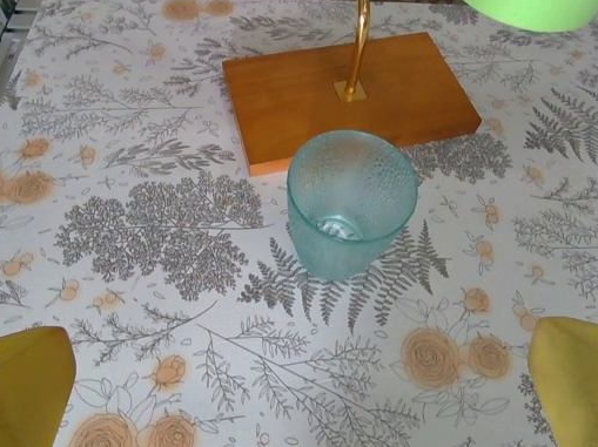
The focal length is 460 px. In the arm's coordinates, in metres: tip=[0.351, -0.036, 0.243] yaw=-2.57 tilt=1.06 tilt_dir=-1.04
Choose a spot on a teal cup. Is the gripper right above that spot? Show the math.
Teal cup: pixel (351, 201)
Spot straight below the gripper: (274, 444)
Error right in the picture ≈ 0.053 m
Error up in the picture ≈ 0.153 m
Picture right, in the arm's axes = (cos(yaw), sin(yaw)) = (cos(-2.57), sin(-2.57)) = (-0.841, -0.541)
Picture up, in the arm's axes = (-sin(yaw), cos(yaw)) = (0.541, -0.841)
Move = error right × picture right + error up × picture up = 0.053 × (-0.841, -0.541) + 0.153 × (0.541, -0.841) = (0.038, -0.157) m
Goal = tip + move = (0.351, -0.036) + (0.038, -0.157) = (0.389, -0.193) m
Length of the move = √(0.038² + (-0.157)²) = 0.162 m
Lined up (within 0.02 m)? 0.162 ≥ 0.02, so no
